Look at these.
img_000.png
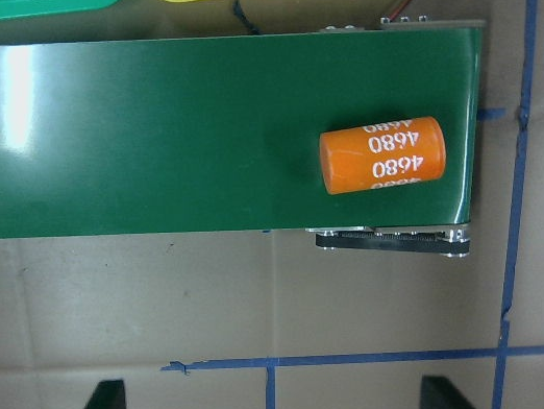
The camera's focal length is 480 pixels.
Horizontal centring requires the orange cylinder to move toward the left.
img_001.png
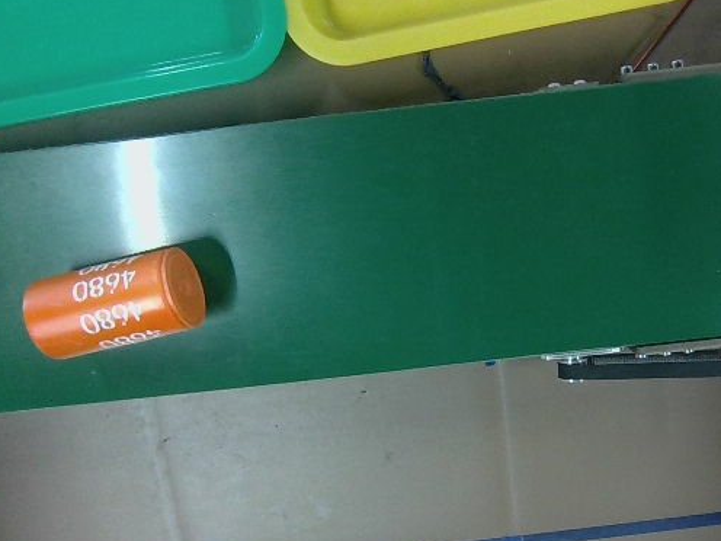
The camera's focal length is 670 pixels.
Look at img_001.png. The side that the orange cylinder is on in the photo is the left.
